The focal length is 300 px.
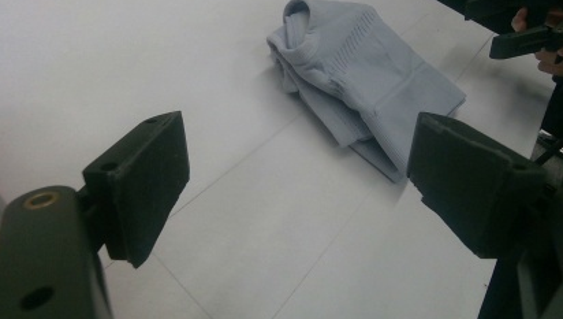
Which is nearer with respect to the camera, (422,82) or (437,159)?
(437,159)

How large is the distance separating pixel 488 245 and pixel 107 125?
243 millimetres

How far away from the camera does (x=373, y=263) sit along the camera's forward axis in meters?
0.213

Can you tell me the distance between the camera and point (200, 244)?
0.626 feet

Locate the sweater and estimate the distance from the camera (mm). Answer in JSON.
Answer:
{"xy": [361, 75], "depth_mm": 264}

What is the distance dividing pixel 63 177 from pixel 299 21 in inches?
8.79

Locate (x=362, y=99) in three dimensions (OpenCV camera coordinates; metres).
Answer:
(0.064, -0.048, 0.234)

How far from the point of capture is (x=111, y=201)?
2.71 inches

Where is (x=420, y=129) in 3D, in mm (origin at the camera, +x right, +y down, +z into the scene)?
(45, -10, 96)

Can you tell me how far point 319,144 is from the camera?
0.263 metres

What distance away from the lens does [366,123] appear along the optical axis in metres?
0.236

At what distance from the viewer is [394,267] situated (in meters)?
0.215

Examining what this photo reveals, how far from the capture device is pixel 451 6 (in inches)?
19.04

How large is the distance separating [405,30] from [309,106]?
0.783 feet

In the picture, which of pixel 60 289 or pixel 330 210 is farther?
pixel 330 210

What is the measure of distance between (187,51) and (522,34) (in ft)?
1.035

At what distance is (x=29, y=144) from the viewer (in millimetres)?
201
